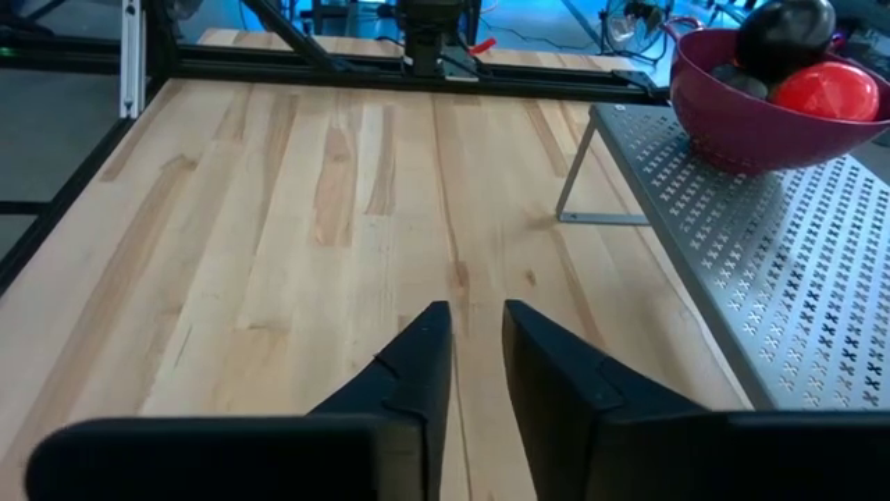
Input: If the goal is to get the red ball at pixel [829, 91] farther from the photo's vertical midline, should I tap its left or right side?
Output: left
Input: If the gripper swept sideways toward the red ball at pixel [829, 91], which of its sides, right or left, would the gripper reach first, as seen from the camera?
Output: left
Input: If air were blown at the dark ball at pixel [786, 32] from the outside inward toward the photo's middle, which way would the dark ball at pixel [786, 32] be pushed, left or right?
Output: left
